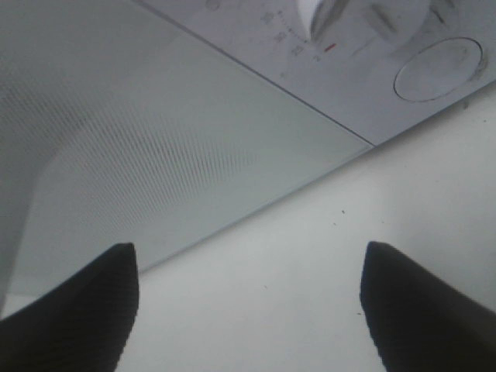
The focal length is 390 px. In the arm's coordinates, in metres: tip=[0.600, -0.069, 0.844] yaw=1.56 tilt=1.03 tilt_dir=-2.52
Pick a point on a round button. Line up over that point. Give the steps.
Round button: pixel (446, 65)
Spot straight below the gripper: (401, 296)
Offset right in the image: about 0.053 m
Offset up in the image: about 0.085 m
Image right, in the arm's axes = (cos(yaw), sin(yaw)) = (cos(1.56), sin(1.56)) = (0.011, 1.000)
Image up, in the arm's axes = (-sin(yaw), cos(yaw)) = (-1.000, 0.011)
Move = offset right * image right + offset up * image up = 0.053 * (0.011, 1.000) + 0.085 * (-1.000, 0.011) = (-0.084, 0.054) m
Target = tip + move = (0.600, -0.069) + (-0.084, 0.054) = (0.516, -0.015) m
Length of the move = sqrt((-0.084)^2 + 0.054^2) = 0.100 m
Lined up before moving (within 0.02 m)? 0.100 >= 0.02, so no
